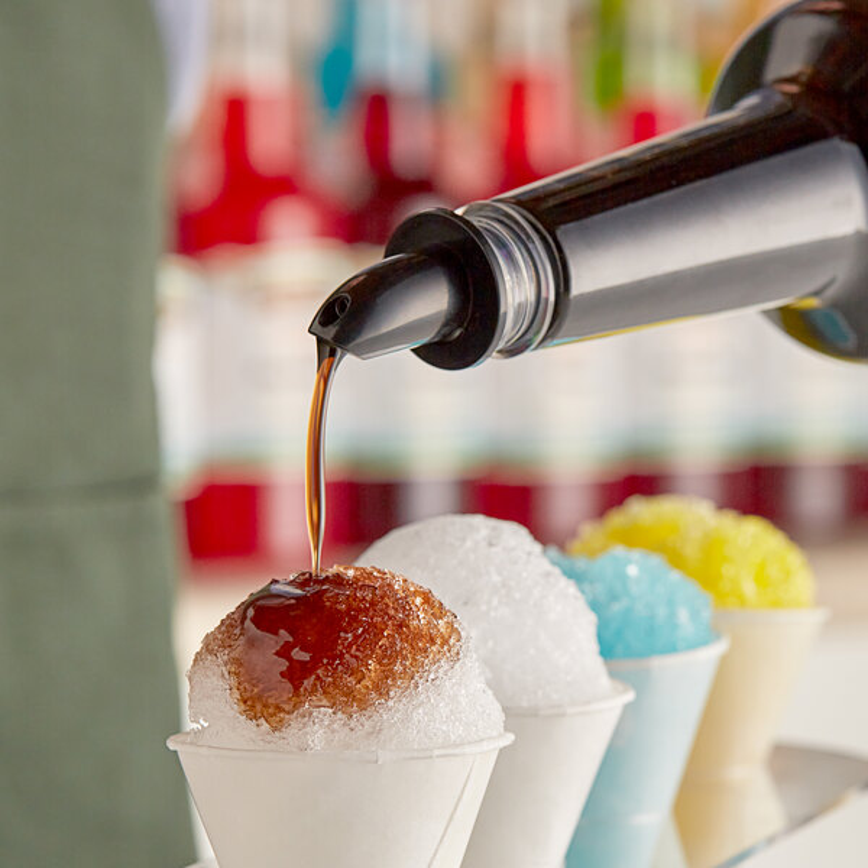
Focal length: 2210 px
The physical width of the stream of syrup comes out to 0.3 centimeters.
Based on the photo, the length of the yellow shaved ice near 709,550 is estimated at 7.5 centimeters.
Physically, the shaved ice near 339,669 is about 6.4 centimeters in length.
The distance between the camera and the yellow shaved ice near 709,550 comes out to 69.0 centimeters.
